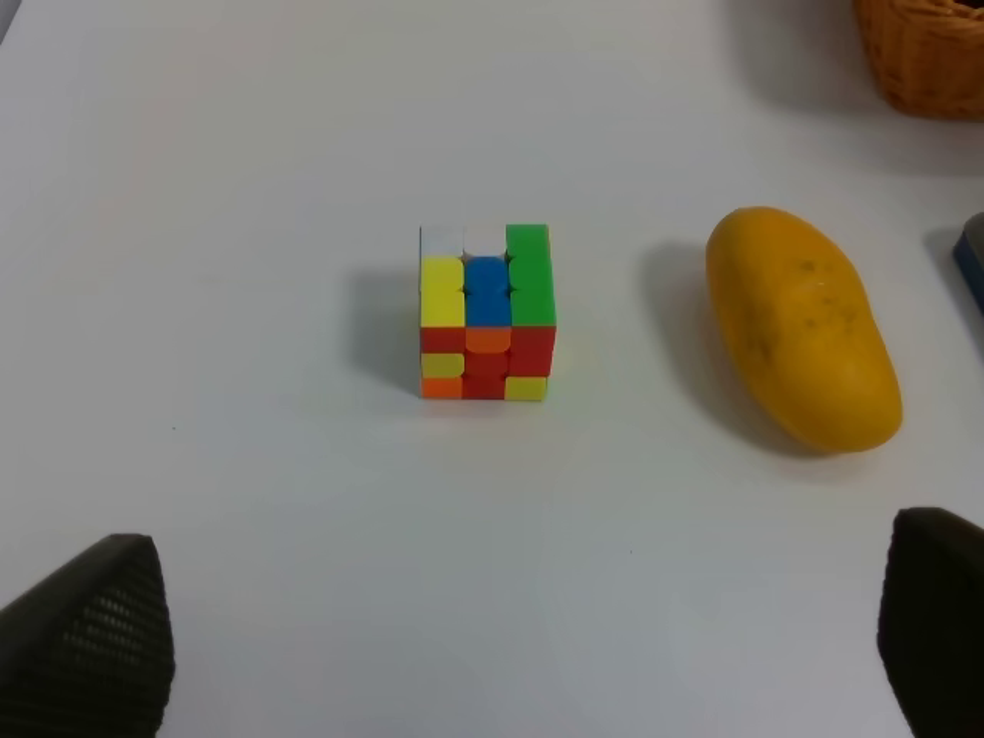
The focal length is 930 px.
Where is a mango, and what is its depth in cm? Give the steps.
Location: (807, 352)
Opposite edges: (755, 208), (844, 451)
Size in pixels = sqrt((844 - 755)^2 + (451 - 208)^2) = 259 px
True size ≈ 9.4 cm
Distance = focal length * true size / size in pixels = 930 * 9.4 / 259 = 33.8 cm
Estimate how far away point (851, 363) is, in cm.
31.6
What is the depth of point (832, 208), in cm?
43.1
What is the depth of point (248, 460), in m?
0.342
